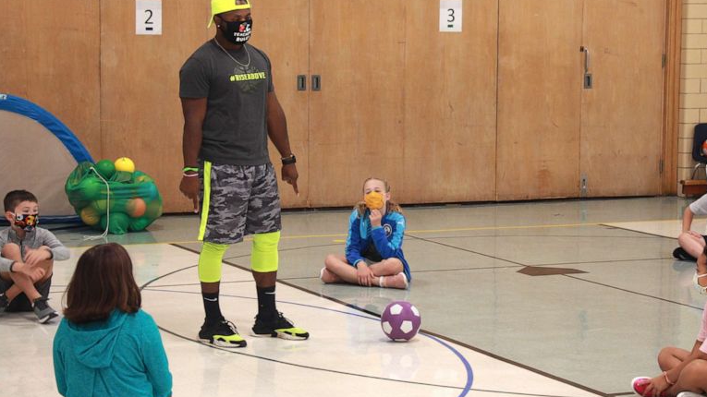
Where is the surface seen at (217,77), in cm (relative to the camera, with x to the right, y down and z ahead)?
(-74, -66, 617)

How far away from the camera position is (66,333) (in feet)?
12.3

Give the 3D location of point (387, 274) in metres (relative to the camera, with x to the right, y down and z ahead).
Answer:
(0.24, 0.54, 8.01)

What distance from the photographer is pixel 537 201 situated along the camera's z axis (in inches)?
531

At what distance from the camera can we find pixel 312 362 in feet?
19.5

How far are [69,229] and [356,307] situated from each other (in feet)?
14.4

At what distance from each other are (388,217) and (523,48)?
5788 millimetres

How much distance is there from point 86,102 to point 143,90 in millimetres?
598

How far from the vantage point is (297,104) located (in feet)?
40.5

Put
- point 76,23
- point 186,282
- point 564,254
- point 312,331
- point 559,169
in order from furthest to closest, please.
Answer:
point 559,169 → point 76,23 → point 564,254 → point 186,282 → point 312,331

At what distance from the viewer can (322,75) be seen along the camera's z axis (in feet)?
40.7

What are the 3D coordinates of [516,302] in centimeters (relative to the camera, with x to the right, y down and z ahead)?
(109, 70, 765)

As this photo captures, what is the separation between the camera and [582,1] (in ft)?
43.9

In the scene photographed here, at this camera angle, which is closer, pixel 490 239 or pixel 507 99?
pixel 490 239

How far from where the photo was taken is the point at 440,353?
6.21 meters

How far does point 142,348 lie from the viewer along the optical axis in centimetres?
375

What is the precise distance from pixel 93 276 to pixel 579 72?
34.5 feet

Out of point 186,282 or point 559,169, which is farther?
point 559,169

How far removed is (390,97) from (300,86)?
3.48 feet

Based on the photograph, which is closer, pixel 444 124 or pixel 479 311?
pixel 479 311

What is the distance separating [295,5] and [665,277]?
5.38 m

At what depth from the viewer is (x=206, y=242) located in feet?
20.7

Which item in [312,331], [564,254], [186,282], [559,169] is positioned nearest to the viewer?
[312,331]
